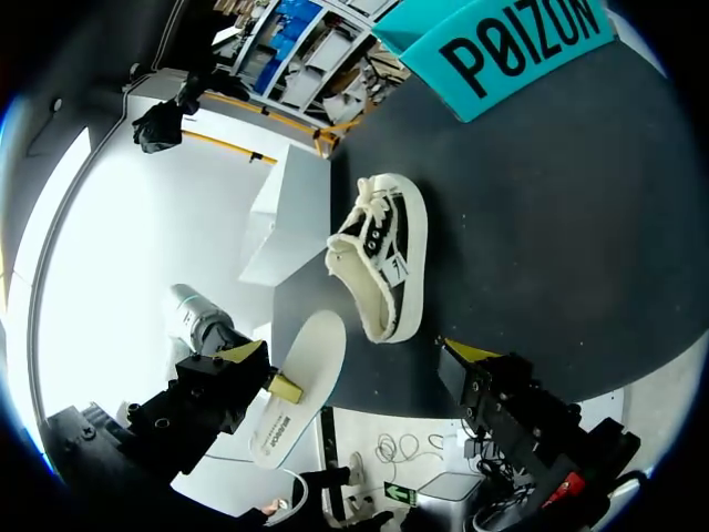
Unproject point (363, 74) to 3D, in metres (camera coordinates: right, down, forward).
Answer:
(0.065, -1.614, 1.528)

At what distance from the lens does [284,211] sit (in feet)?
1.607

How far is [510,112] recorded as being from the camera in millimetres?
228

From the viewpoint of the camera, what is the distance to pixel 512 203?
0.739ft

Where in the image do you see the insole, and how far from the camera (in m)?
(297, 380), 0.261 m

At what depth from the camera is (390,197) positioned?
32.0cm

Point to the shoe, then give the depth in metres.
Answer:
(384, 265), 0.284 metres

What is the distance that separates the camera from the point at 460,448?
66.7cm

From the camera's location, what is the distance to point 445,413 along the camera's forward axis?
9.11 inches

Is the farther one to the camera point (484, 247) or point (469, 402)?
point (484, 247)

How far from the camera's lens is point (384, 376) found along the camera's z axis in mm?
327

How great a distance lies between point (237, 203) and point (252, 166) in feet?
1.292

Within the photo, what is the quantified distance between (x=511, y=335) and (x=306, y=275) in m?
0.510

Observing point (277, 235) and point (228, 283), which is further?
point (228, 283)

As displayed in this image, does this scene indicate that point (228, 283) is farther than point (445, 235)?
Yes

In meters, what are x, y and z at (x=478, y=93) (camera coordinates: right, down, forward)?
(0.174, -0.242, 0.234)

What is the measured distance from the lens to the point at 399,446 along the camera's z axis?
103.8 centimetres

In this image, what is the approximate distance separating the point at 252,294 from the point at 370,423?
1.194m

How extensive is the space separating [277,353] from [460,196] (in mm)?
679
